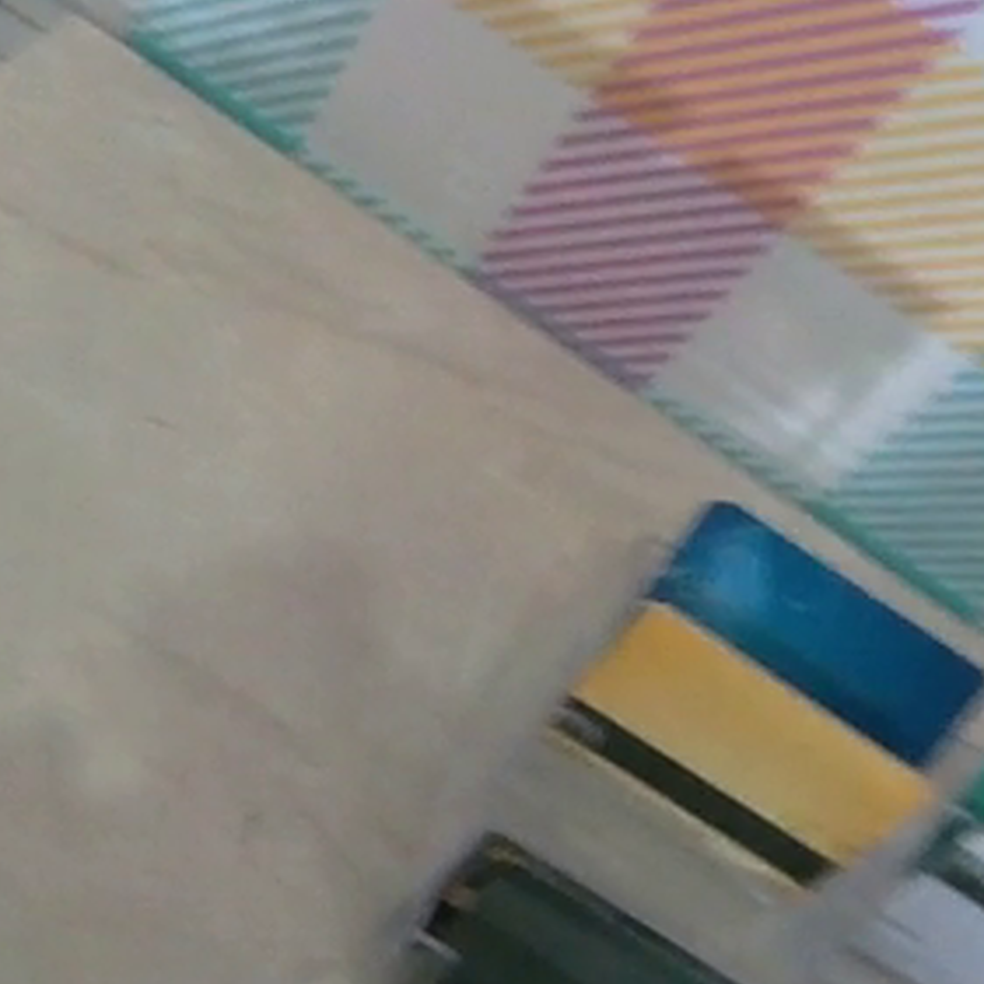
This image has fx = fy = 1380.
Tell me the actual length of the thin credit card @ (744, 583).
0.084 meters
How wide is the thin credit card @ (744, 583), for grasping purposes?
0.029 meters
